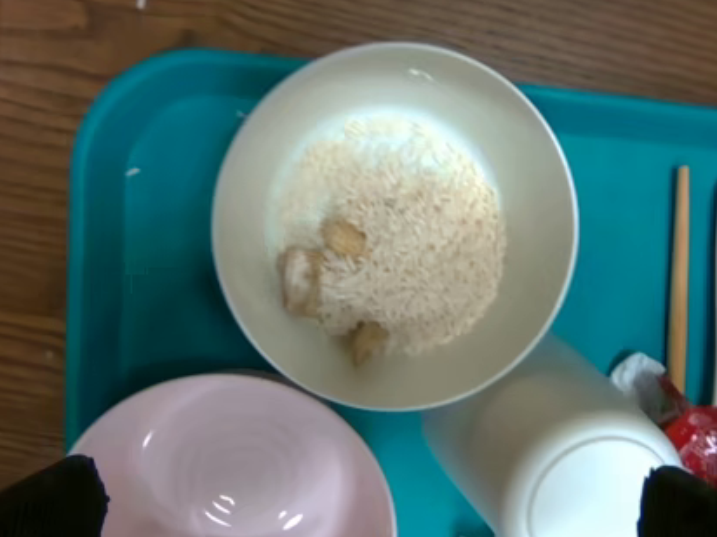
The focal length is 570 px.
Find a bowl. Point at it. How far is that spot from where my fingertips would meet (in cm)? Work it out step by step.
Where the fingertips would meet: pixel (368, 488), depth ≈ 9.5 cm
Bowl: pixel (416, 80), depth ≈ 19.2 cm
Ahead = object depth - fingertip depth = 19.2 - 9.5 = 9.7 cm
Right of the fingertips ≈ 1.6 cm
Down from the fingertips ≈ -10.4 cm
Distance = √(ahead² + right² + down²) = √(9.7² + 1.6² + (-10.4)²) = 14.3 cm
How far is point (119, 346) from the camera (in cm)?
22.7
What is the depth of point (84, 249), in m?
0.209
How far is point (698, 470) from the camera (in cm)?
21.3
